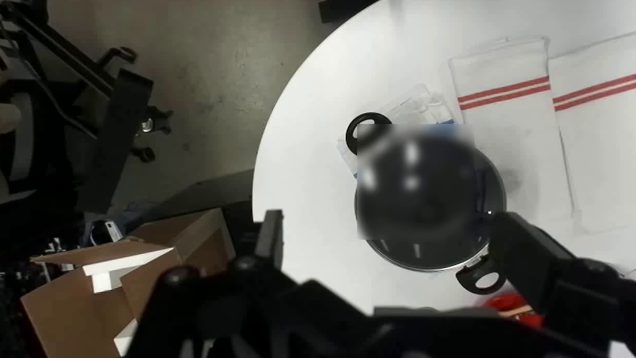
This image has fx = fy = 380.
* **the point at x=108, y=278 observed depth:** 964 mm
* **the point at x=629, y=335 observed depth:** 117 mm
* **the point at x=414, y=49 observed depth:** 697 mm
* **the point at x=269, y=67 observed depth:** 1600 mm
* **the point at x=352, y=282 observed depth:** 872 mm
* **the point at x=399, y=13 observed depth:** 686 mm
